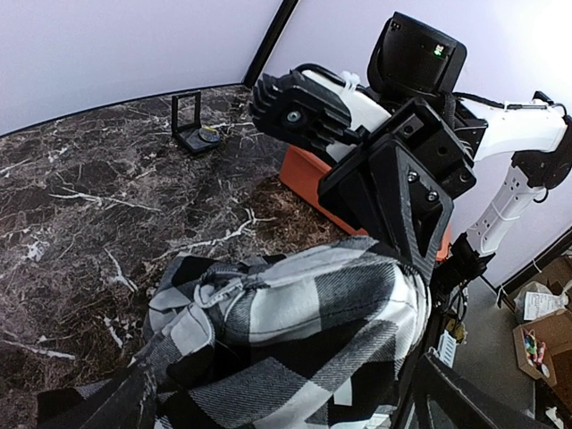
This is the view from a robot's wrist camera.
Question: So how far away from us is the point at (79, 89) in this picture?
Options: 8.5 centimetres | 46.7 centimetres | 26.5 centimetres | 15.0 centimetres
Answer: 46.7 centimetres

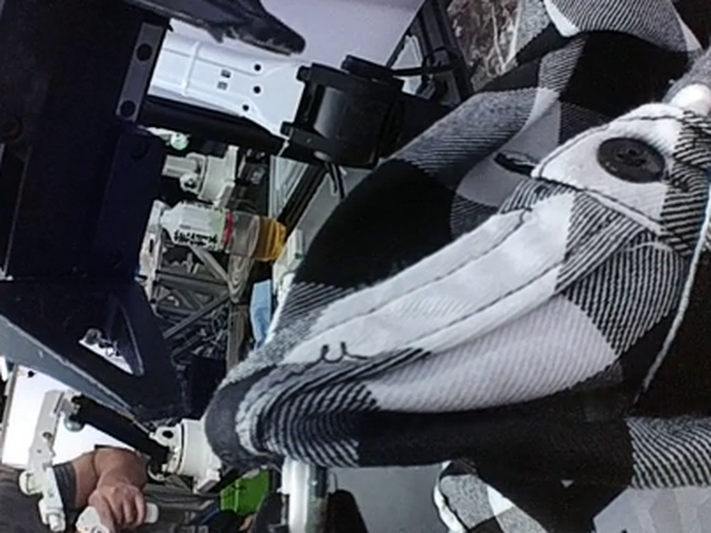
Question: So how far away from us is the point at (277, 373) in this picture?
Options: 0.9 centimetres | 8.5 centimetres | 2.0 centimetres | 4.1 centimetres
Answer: 8.5 centimetres

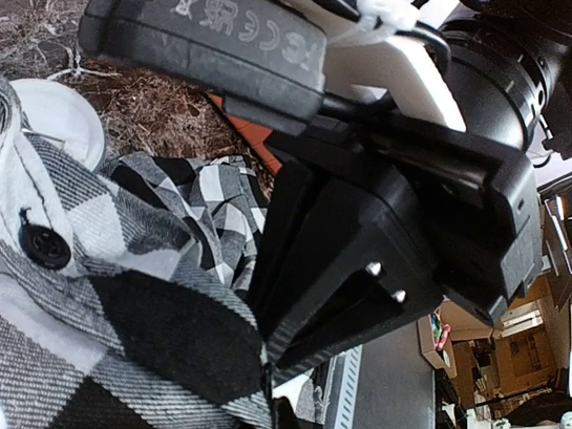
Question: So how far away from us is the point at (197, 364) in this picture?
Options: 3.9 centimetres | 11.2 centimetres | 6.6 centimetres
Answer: 6.6 centimetres

